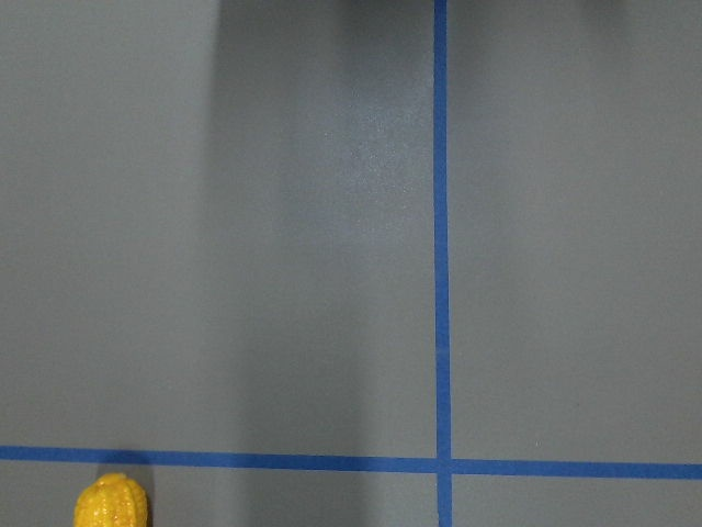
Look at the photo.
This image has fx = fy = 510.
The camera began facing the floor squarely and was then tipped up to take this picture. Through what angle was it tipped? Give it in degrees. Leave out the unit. 10
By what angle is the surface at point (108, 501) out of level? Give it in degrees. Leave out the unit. 19
